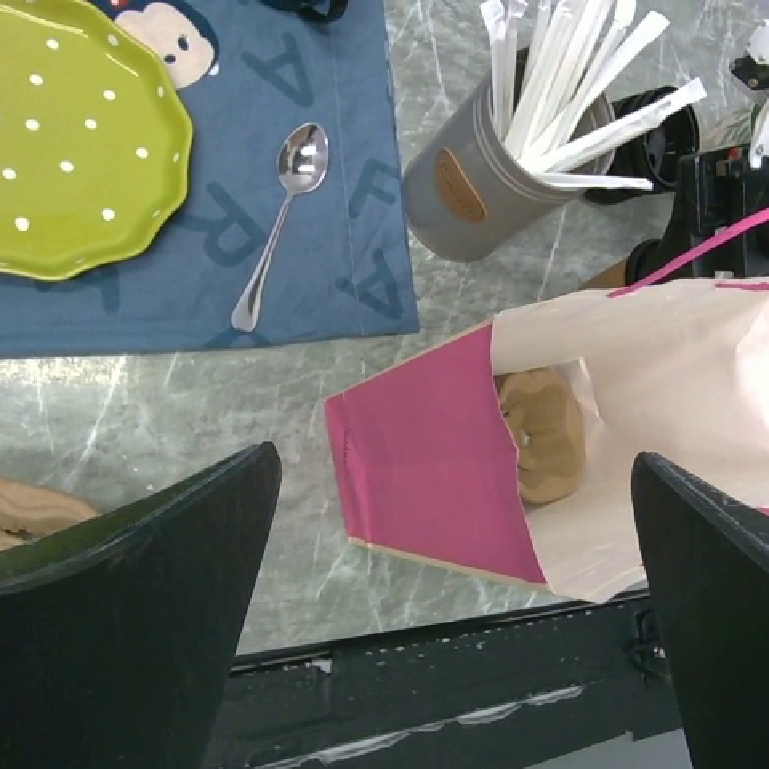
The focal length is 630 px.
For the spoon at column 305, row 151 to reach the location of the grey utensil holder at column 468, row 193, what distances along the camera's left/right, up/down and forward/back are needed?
0.127 m to the right; 0.043 m down; 0.033 m back.
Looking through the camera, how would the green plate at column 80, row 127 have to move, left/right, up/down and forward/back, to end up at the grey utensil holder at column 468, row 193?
0.259 m to the right; 0.035 m down; 0.033 m forward.
